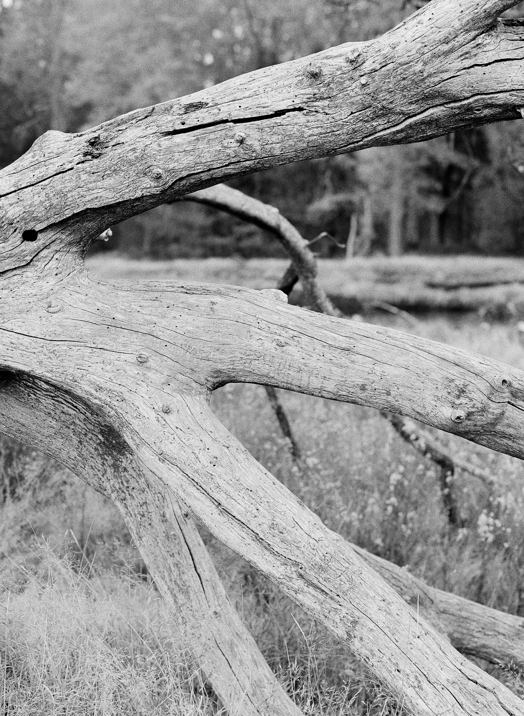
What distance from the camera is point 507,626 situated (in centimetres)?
347

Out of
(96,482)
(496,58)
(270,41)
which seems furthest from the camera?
(270,41)

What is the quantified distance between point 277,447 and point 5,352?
10.2 ft

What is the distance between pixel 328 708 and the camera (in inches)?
122

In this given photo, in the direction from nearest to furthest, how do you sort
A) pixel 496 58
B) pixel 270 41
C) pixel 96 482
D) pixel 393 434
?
pixel 496 58
pixel 96 482
pixel 393 434
pixel 270 41

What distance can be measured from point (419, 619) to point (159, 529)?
1081 millimetres

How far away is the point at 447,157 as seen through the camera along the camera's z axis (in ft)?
110

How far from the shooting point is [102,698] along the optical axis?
2718 millimetres

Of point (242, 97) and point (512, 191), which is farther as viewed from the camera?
point (512, 191)

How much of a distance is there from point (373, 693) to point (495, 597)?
1322 mm

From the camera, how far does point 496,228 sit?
3990 centimetres

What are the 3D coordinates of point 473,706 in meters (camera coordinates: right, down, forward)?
(0.64, 1.05, 2.33)

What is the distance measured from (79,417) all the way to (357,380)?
1.16 meters

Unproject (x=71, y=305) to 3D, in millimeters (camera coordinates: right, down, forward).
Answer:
(-677, -188, 2720)

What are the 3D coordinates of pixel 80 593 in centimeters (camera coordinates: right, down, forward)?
(-79, 103, 335)

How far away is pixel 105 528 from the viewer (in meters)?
4.41

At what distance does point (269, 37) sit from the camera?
117ft

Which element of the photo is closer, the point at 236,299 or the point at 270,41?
the point at 236,299

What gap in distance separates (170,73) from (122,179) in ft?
107

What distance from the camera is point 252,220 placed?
14.2 feet

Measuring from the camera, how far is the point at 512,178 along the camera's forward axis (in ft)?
109

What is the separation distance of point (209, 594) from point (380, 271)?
2542 centimetres

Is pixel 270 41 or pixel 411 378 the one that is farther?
pixel 270 41
